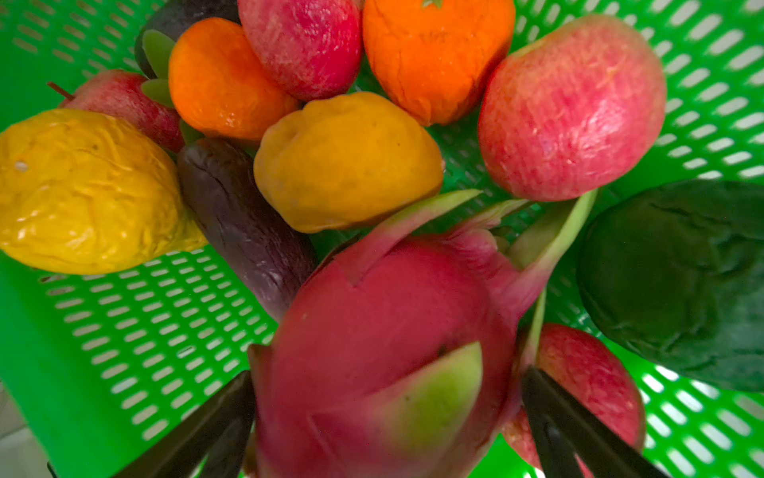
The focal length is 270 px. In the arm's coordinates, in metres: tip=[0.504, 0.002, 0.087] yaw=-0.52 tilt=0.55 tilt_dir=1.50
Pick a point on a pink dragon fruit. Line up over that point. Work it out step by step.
Pink dragon fruit: pixel (372, 331)
Going straight down, the gripper lands at: (388, 384)
Offset right in the picture: about 0.000 m
Offset up in the picture: about 0.023 m
Picture right, in the arm's axes = (cos(yaw), sin(yaw)) = (cos(-0.52), sin(-0.52)) = (0.868, -0.497)
Picture up, in the arm's axes = (-sin(yaw), cos(yaw)) = (0.497, 0.868)
Move = offset right * picture right + offset up * picture up = 0.000 * (0.868, -0.497) + 0.023 * (0.497, 0.868) = (0.011, 0.020) m
Goal = tip + move = (0.504, 0.002) + (0.011, 0.020) = (0.515, 0.022) m
Length of the move = sqrt(0.011^2 + 0.020^2) = 0.023 m
Lined up already (within 0.02 m)? 0.023 >= 0.02, so no
